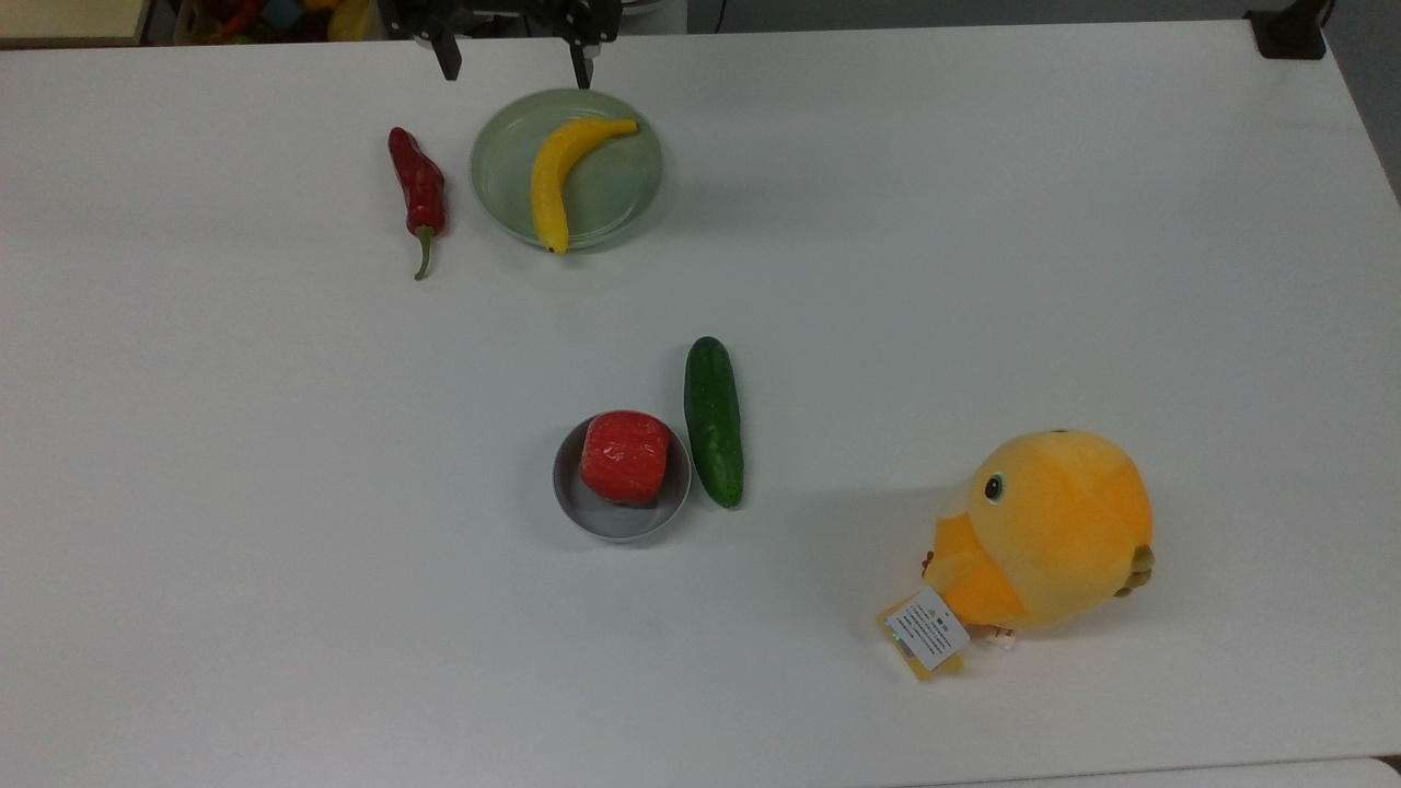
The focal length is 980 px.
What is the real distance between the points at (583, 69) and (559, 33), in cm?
3.6
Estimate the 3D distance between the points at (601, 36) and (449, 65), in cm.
11.7
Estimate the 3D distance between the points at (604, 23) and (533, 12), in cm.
4.3
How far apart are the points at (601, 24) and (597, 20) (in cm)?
0.4
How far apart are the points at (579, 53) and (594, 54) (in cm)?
1.4
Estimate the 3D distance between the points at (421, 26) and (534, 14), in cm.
8.2
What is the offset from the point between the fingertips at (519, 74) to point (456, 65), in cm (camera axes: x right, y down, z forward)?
-4.3, -0.7, 0.1
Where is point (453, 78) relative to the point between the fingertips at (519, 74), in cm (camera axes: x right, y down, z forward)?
-4.4, 0.3, -0.3
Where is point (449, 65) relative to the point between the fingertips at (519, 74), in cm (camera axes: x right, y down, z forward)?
-4.5, -0.3, -1.1
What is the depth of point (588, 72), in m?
0.649
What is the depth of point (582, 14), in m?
0.622
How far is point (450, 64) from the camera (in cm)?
65.7
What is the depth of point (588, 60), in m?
0.640
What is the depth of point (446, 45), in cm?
64.9
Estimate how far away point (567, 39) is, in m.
0.618
